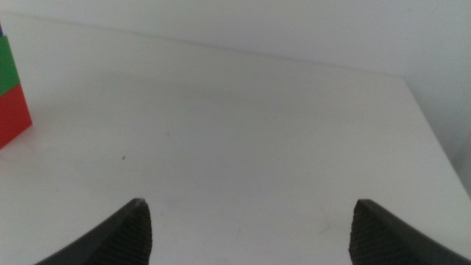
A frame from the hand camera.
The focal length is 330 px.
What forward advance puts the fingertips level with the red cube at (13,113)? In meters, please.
Around 0.237 meters forward.
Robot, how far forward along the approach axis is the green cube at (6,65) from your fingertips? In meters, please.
0.229 meters ahead.
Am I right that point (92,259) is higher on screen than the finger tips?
No.
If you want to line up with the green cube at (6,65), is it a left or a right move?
My answer: left.
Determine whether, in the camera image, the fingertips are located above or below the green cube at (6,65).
The fingertips appear below the green cube at (6,65) in the camera image.
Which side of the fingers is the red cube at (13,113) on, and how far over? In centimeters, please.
Close to 24.2 centimeters to the left.
